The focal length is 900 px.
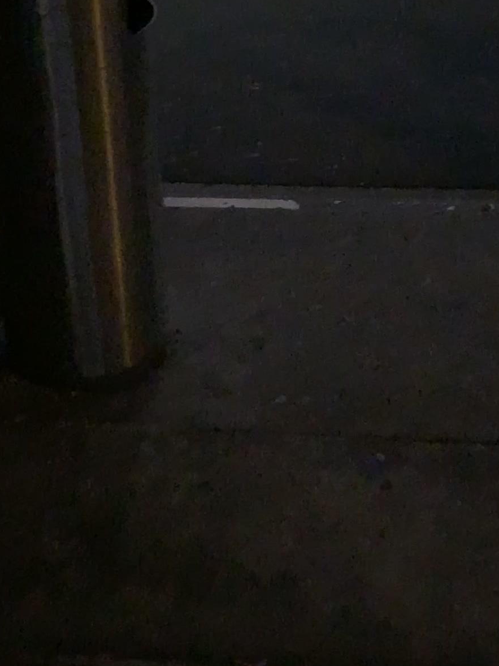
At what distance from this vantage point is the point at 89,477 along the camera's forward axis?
1.79m

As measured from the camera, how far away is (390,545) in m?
1.69

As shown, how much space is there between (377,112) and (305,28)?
0.92 meters

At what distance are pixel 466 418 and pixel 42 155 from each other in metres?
1.03

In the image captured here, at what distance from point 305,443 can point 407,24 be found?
2.93 m

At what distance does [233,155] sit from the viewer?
3129 mm

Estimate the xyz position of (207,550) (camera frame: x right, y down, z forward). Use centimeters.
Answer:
(-8, 39, 167)

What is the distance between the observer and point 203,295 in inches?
88.5

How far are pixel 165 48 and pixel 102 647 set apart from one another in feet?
9.56

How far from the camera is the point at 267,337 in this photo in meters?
2.13

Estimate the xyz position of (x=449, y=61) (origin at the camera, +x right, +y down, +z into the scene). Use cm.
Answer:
(86, -117, 384)

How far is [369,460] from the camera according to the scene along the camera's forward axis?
6.05 feet

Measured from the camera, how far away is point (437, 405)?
197cm

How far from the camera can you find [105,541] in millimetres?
1682

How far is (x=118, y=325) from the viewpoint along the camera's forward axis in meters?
1.89

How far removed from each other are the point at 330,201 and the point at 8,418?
3.85 ft

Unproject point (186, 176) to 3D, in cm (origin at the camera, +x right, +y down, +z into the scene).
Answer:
(-21, -53, 299)
